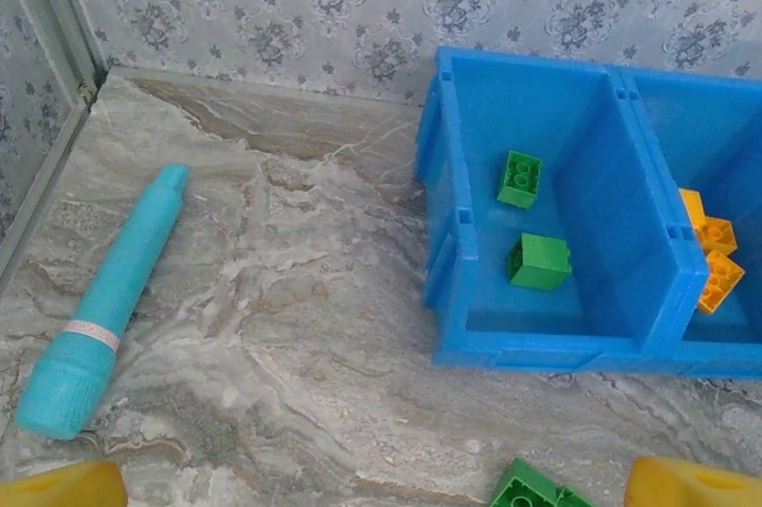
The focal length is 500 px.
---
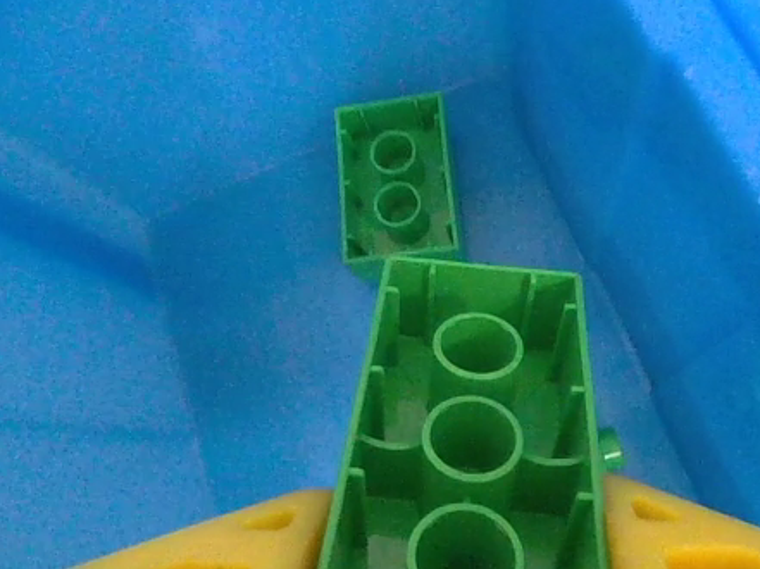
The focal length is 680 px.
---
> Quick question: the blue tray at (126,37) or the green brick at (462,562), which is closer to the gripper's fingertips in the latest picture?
green brick
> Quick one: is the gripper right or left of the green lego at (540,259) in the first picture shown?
left
